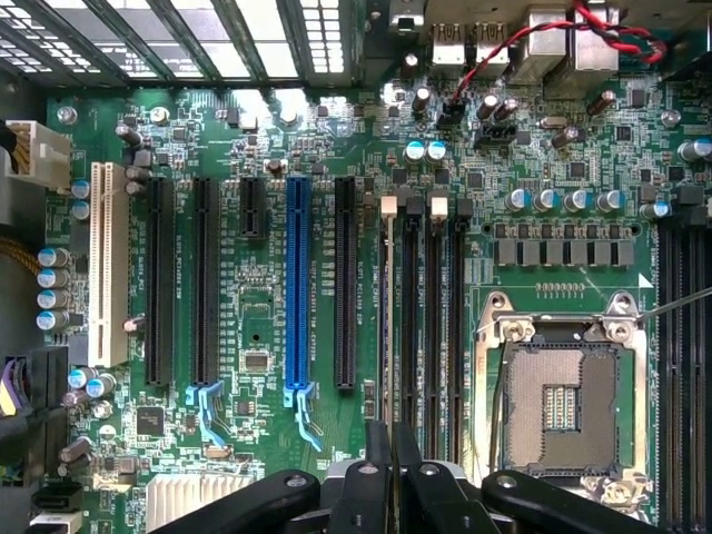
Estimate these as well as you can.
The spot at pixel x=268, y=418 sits 19 centimetres from the camera.
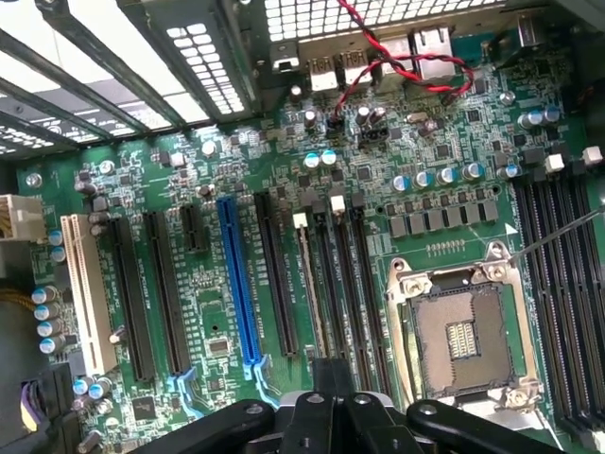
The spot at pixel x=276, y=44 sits 17 centimetres from the camera.
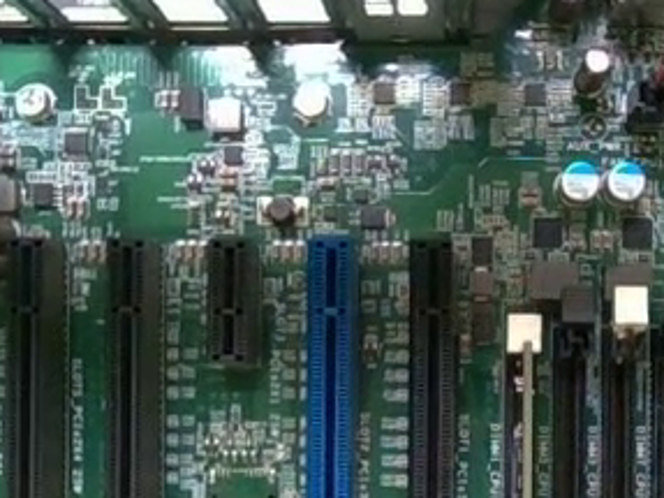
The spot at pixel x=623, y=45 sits 19 centimetres from the camera.
